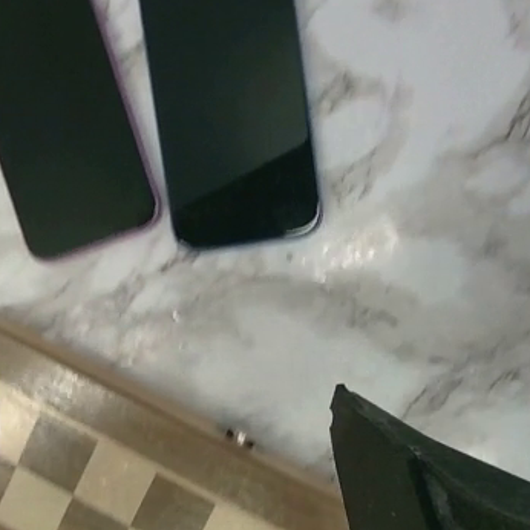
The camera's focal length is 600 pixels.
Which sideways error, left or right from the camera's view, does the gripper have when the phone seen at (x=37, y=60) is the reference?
right
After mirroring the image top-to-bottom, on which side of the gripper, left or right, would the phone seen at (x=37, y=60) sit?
left
